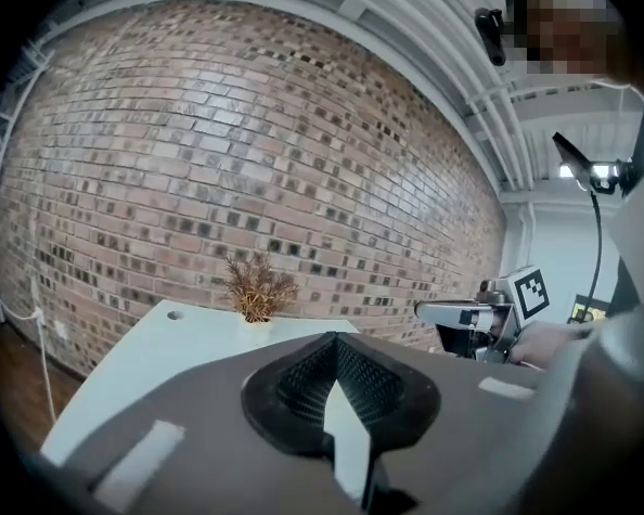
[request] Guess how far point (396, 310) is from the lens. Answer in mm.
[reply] about 915 millimetres
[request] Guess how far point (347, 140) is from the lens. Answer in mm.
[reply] about 631 millimetres
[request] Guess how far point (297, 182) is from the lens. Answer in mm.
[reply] about 593 millimetres
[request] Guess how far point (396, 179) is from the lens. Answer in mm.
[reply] about 761 millimetres
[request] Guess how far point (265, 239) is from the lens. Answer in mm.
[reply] about 587 millimetres
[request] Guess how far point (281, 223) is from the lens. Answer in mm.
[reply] about 600 millimetres
